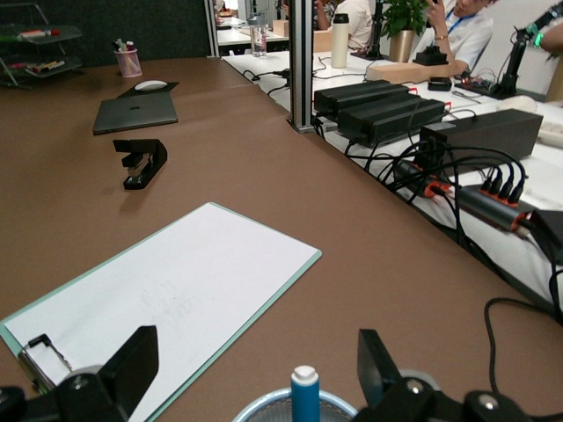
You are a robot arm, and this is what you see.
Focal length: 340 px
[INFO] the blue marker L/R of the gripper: right
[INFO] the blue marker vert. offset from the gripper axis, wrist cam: down by 4.8 cm
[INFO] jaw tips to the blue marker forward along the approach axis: 2.3 cm
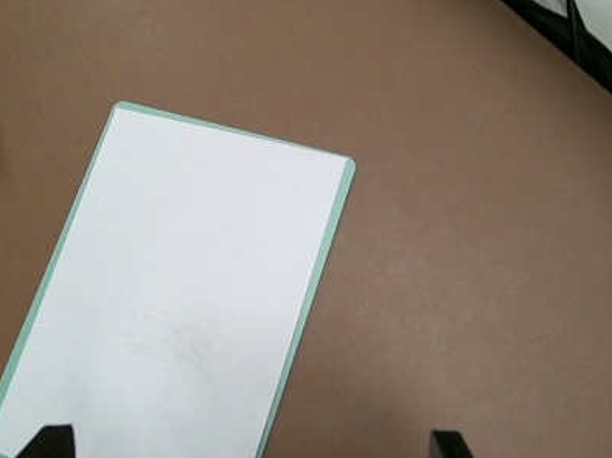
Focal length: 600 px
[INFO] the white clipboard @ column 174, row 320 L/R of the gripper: left
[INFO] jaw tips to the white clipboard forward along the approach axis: 29.8 cm
